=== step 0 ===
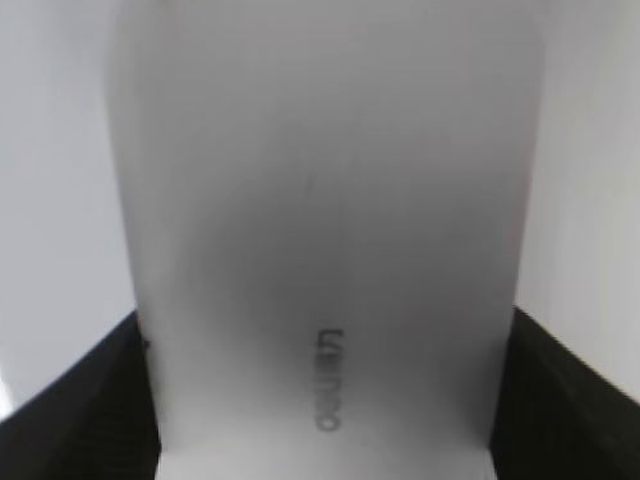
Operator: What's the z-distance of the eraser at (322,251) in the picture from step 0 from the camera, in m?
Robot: Approximately 0.102 metres
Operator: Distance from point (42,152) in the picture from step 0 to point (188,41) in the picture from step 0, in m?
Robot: Approximately 0.110 metres
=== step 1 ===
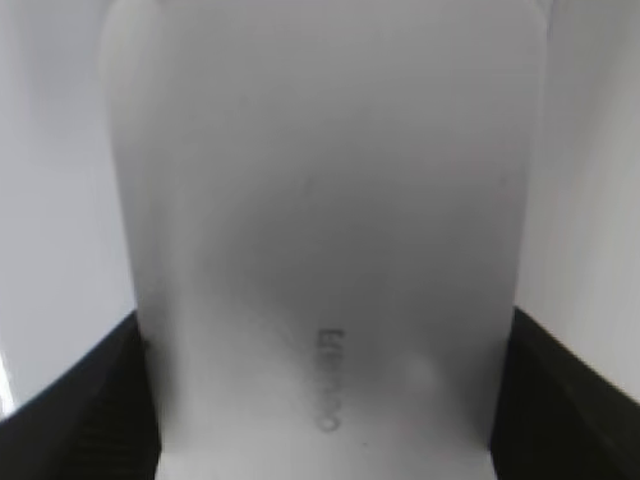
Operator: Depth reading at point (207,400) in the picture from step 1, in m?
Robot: Approximately 0.109 metres
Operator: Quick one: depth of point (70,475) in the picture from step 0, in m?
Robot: Approximately 0.076 metres
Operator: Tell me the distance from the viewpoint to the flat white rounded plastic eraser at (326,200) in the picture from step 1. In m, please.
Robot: Approximately 0.093 metres
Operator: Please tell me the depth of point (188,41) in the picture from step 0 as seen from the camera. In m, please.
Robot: Approximately 0.090 metres
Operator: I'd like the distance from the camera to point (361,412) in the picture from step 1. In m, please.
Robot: Approximately 0.111 metres
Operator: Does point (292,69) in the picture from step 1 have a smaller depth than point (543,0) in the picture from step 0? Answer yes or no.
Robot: Yes
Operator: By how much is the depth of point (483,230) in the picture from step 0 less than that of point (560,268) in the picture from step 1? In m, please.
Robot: 0.062 metres
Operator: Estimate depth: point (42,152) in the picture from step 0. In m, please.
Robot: Approximately 0.182 metres
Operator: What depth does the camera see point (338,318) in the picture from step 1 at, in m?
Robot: Approximately 0.101 metres
